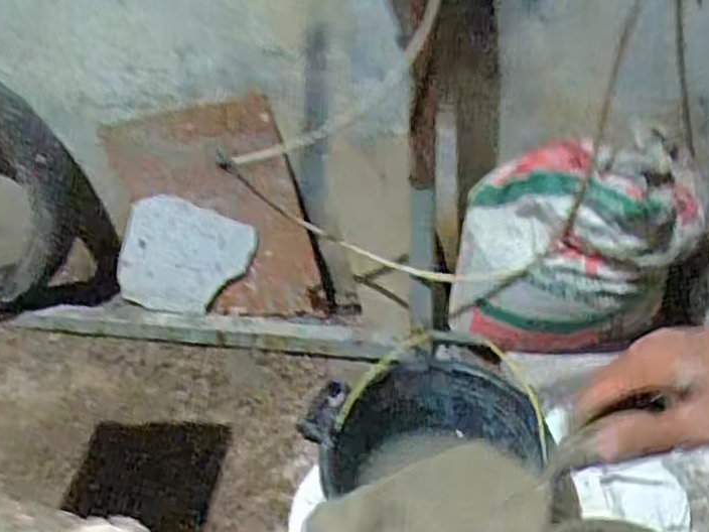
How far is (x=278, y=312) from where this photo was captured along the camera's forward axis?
144.9 cm

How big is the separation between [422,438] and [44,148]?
0.882 metres

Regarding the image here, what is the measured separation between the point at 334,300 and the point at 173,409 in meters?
0.384

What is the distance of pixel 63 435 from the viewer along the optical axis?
4.072ft

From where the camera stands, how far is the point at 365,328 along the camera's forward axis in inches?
54.61

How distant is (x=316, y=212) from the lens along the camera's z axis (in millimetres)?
1411

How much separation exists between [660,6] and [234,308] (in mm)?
896

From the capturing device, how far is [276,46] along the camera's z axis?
1.223 meters

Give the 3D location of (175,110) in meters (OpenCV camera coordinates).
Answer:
(-0.324, -0.282, 1.297)

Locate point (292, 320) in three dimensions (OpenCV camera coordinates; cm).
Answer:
(-12.2, 10.8, 141.6)

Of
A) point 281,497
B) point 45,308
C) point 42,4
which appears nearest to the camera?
point 281,497

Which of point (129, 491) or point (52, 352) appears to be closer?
point (129, 491)

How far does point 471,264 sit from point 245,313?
1.604 feet

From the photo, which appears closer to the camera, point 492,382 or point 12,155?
point 492,382

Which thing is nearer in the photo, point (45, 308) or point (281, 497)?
point (281, 497)

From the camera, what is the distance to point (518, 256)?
3.641 feet

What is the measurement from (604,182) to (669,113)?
0.796 ft

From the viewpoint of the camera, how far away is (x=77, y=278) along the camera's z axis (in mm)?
1449

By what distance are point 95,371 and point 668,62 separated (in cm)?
111.3

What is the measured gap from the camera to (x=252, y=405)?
1.275 metres

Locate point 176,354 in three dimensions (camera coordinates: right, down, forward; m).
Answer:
(-0.338, 0.167, 1.358)

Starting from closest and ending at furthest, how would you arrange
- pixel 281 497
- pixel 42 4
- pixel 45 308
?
pixel 281 497 → pixel 42 4 → pixel 45 308

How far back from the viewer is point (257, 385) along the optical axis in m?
1.304
